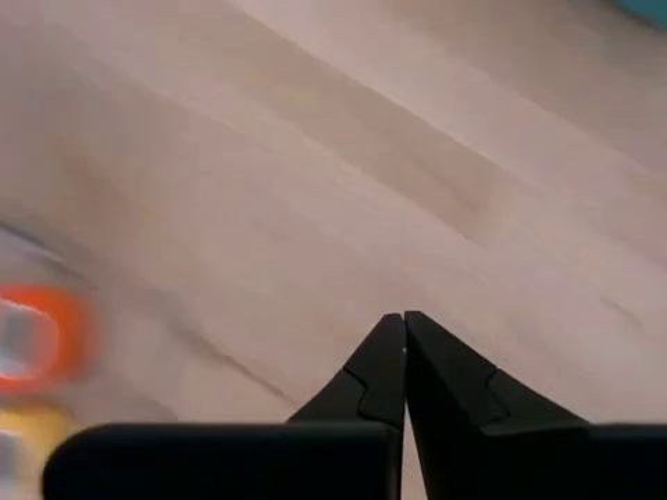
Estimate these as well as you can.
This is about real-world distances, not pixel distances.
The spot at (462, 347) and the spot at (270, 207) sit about 221 millimeters from each other.
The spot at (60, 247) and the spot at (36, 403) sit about 100 millimeters from each other.
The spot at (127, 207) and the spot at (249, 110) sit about 102 millimeters from each other.
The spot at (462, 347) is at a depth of 82 millimeters.
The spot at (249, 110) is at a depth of 296 millimeters.
